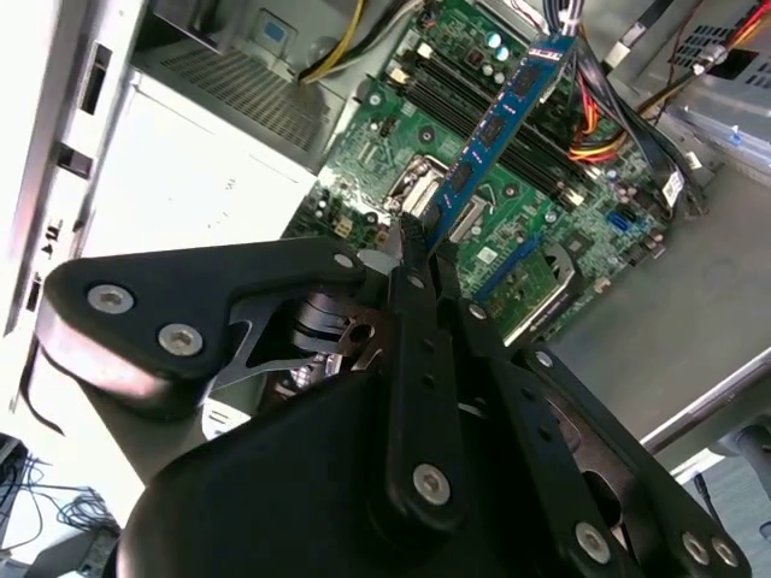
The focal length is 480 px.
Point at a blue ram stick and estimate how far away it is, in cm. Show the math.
Position in the image: (539, 66)
Opposite edges: (428, 236), (560, 36)
Size in pixels = sqrt((560 - 428)^2 + (236 - 36)^2) = 240 px
Physical size: about 7.2 cm
Distance = focal length * physical size / size in pixels = 480 * 7.2 / 240 = 14.4 cm
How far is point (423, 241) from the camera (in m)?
0.156
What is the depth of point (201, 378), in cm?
6.9
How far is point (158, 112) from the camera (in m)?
0.190
